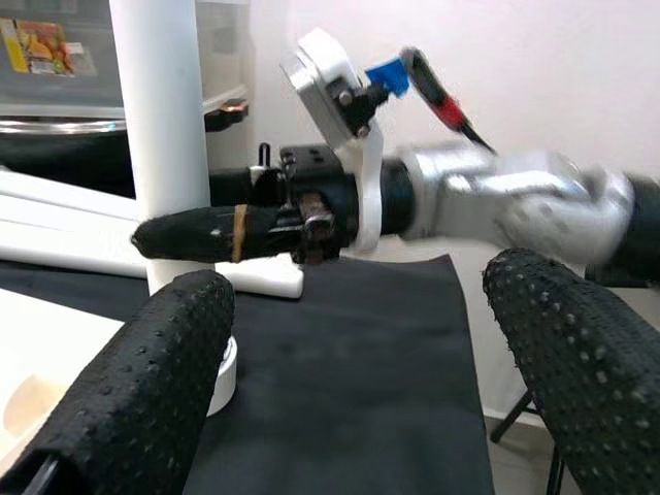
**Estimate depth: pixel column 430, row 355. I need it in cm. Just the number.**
36.7

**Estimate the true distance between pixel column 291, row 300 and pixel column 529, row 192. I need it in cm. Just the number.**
25.5

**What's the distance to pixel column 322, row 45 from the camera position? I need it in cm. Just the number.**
20.0

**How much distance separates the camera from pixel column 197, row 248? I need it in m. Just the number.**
0.210

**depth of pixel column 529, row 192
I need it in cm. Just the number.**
22.6

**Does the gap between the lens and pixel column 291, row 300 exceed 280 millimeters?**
Yes.

